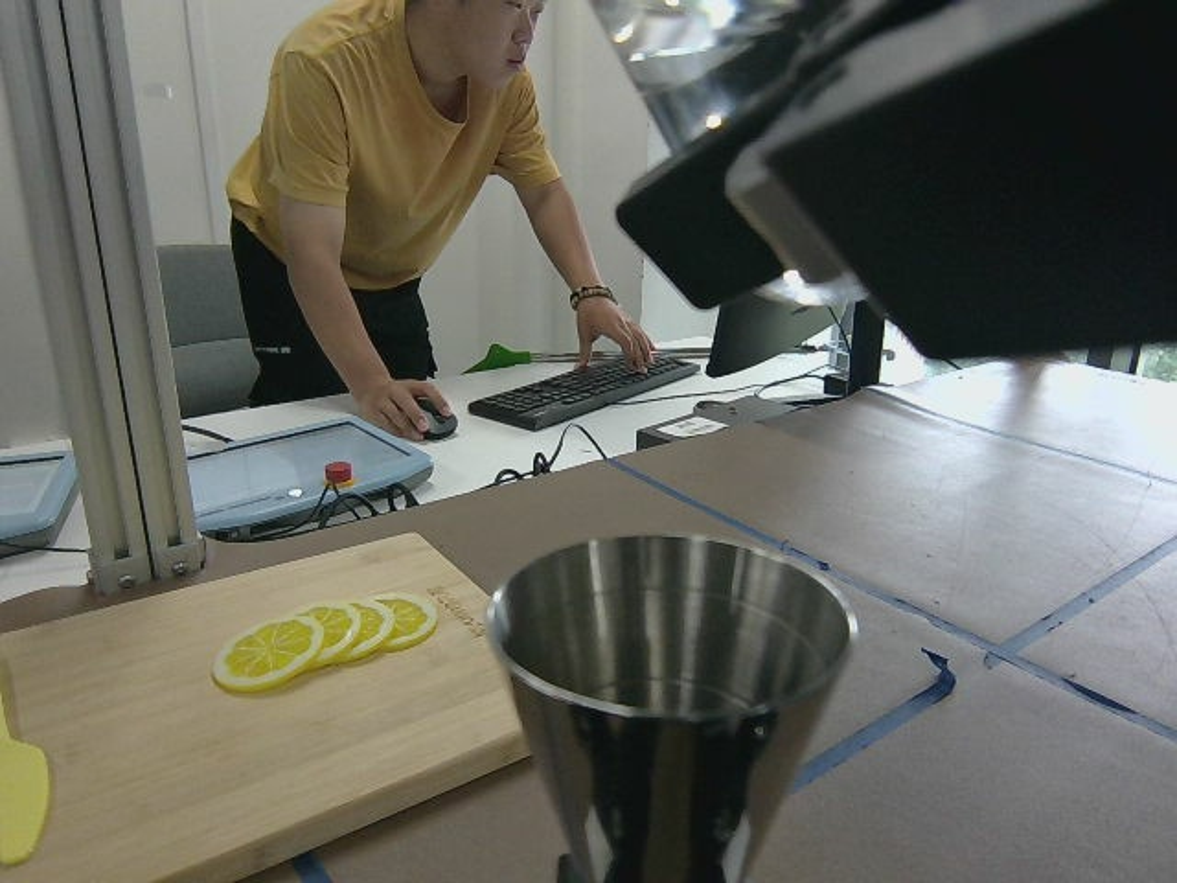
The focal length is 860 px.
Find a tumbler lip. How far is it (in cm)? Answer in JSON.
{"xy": [541, 685], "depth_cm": 12.3}
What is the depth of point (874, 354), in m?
1.135
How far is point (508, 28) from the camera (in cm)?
131.4
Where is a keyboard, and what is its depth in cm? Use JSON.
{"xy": [534, 405], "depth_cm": 126.8}
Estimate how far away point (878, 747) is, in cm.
43.6
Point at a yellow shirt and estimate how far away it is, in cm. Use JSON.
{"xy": [354, 137], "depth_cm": 134.7}
